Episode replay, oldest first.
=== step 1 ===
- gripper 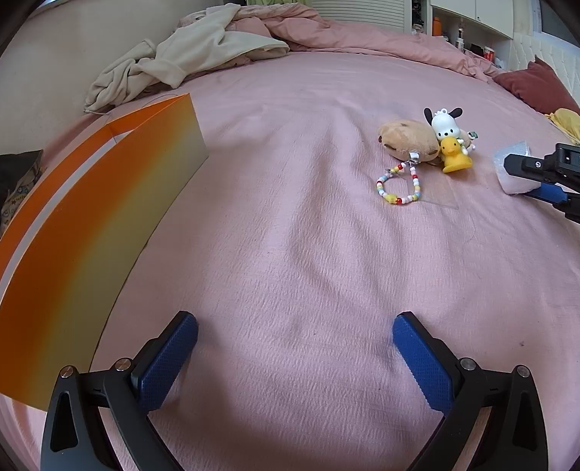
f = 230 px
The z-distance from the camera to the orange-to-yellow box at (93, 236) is 3.5 inches.
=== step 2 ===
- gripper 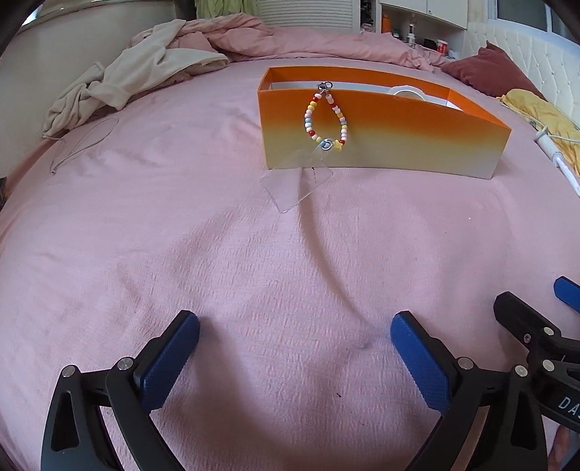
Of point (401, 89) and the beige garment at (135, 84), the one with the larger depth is the beige garment at (135, 84).
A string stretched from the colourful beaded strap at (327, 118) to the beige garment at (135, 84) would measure 28.5 inches.
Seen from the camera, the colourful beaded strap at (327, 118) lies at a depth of 5.7 inches.
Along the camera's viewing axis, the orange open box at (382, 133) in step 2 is 5.9 inches out.
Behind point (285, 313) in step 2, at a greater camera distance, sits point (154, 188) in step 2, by 2.8 inches.
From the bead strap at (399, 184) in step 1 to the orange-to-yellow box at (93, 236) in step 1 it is 7.5 inches.
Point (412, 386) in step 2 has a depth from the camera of 2.9 inches.
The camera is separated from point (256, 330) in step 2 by 3.8 inches.
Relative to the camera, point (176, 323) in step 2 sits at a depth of 3.4 inches.
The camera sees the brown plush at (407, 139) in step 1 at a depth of 5.9 inches.
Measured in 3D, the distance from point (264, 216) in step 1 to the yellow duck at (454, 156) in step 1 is 6.2 inches.
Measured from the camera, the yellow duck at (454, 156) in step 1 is 5.8 inches away.
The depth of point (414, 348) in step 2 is 2.8 inches.
